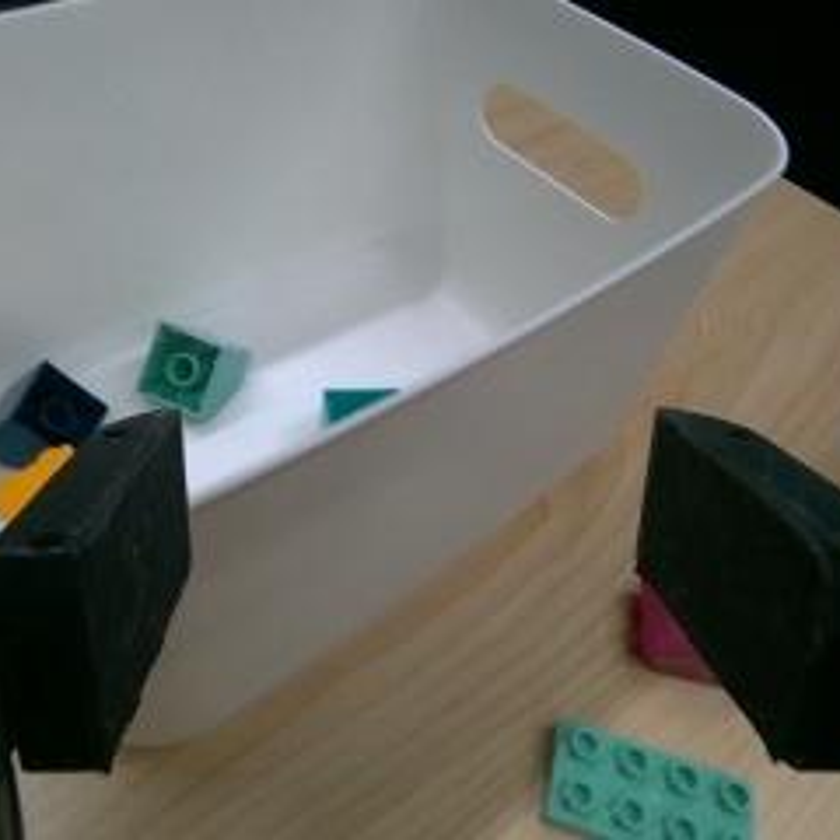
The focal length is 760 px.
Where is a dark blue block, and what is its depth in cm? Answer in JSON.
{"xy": [50, 411], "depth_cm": 29.0}
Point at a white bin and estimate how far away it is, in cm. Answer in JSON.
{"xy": [50, 176], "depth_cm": 26.5}
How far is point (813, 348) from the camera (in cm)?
39.5
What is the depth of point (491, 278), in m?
0.36
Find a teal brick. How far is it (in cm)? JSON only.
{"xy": [628, 792], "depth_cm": 23.6}
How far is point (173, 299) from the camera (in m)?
0.34
